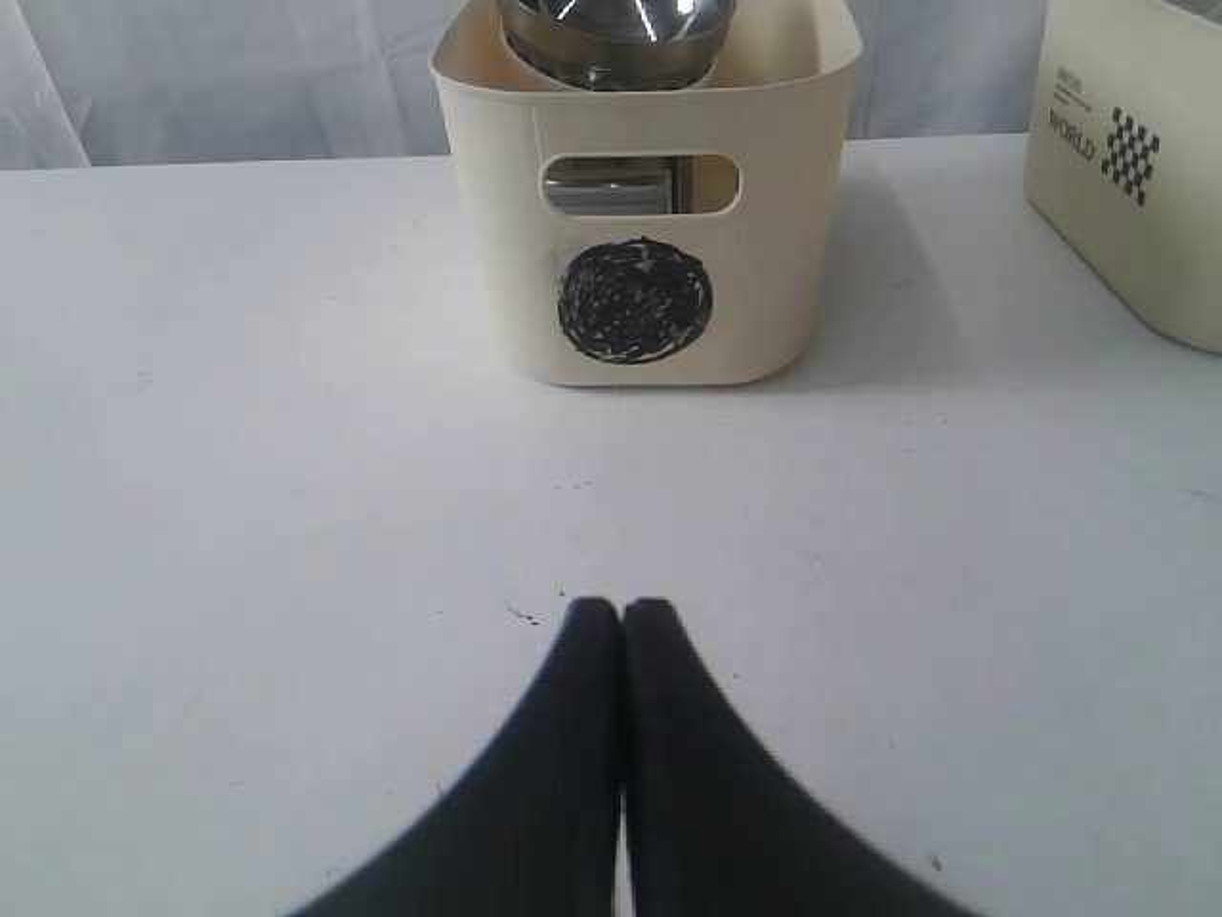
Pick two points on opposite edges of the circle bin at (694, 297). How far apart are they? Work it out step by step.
Real span: about 15.6 cm
Edges: (463, 192), (835, 192)
Apparent span = 835 - 463 = 372 px
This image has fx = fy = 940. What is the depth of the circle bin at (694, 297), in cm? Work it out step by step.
Distance from the camera = focal length * real span / apparent span = 940 * 15.6 / 372 = 39.4 cm
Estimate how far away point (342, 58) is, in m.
0.723
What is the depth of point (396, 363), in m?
0.473
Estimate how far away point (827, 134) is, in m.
0.371
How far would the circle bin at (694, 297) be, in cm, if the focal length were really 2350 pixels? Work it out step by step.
Distance from the camera = focal length * real span / apparent span = 2350 * 15.6 / 372 = 98.5 cm
